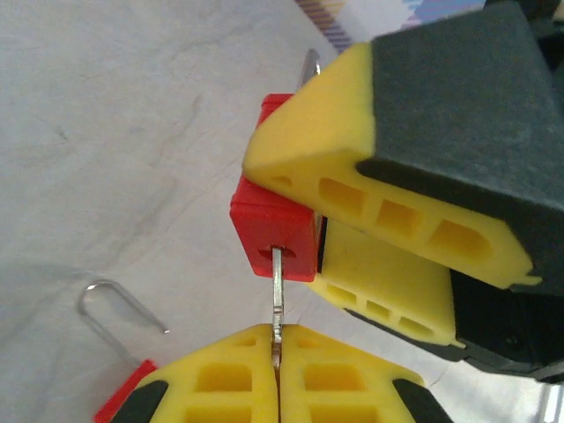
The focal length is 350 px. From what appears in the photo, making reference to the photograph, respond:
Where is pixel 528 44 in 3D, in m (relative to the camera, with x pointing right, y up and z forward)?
(0.047, 0.031, 0.064)

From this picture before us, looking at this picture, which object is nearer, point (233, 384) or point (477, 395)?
point (233, 384)

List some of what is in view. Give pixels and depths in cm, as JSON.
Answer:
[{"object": "key", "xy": [278, 295], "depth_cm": 8.5}]

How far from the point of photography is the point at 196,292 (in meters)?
0.25

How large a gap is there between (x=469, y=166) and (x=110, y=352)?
225 mm

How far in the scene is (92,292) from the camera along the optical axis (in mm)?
219

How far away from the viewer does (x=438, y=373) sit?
0.32m

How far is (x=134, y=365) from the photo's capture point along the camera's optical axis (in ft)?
0.70

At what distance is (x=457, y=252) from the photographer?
6.6 cm

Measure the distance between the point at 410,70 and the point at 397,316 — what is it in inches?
2.83

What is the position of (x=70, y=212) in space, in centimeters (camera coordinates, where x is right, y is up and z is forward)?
(-14.0, 0.0, 23.2)

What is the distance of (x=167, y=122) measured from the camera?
299mm

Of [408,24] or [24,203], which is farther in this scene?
[408,24]

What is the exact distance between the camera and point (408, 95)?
2.45 inches

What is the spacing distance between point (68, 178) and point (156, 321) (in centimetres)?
11.8

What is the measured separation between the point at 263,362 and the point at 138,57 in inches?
12.74

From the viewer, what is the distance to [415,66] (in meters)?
0.07

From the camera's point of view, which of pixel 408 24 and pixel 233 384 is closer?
pixel 233 384
